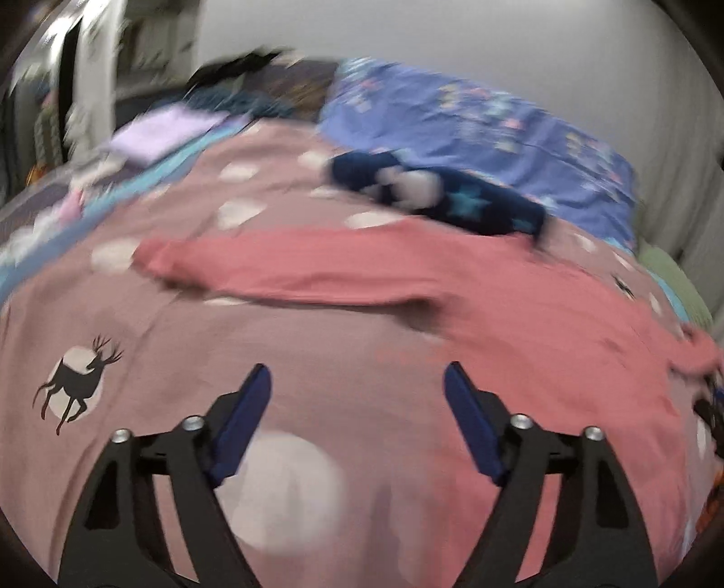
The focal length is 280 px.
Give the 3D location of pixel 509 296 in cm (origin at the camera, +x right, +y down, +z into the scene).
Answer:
(16.2, 0.4, 26.8)

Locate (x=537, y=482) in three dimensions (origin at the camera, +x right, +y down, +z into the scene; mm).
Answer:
(43, 46, 45)

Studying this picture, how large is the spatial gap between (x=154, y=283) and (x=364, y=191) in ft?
1.106

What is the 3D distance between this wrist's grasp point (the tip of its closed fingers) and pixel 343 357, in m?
0.058

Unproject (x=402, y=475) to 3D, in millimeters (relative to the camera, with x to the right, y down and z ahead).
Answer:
(25, 102, 130)

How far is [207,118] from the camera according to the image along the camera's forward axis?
22.06 inches

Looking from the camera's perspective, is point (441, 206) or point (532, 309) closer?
point (532, 309)

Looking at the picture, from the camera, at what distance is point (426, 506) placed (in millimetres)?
117

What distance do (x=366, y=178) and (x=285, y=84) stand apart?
2.917 ft

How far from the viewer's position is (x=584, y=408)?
166 mm

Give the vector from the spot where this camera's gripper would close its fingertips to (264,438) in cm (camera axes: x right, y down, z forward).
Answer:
(-5.3, 4.7, 0.5)

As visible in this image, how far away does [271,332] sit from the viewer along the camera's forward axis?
0.640 ft

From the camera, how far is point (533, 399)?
172 mm

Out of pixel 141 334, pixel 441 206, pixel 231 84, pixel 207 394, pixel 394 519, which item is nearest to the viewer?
pixel 394 519

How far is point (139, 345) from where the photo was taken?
0.556 feet

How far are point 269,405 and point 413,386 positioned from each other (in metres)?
0.094

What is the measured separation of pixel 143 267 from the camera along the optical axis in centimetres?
23.8

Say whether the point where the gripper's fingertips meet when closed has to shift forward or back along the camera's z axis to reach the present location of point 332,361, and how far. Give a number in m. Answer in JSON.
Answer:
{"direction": "forward", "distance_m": 0.053}

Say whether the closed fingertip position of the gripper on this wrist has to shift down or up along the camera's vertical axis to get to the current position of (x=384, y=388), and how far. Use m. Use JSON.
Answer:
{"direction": "down", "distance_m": 0.027}

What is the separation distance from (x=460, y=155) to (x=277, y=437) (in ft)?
3.412

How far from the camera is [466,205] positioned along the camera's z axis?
0.375 meters

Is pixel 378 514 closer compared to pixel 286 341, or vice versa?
pixel 378 514

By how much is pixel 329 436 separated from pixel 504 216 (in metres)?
0.371

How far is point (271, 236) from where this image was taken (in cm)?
30.3

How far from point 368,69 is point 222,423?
1.215 meters

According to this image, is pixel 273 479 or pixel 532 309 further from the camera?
pixel 532 309

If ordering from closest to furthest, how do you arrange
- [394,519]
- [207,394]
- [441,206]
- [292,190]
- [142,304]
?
[394,519] < [207,394] < [142,304] < [441,206] < [292,190]
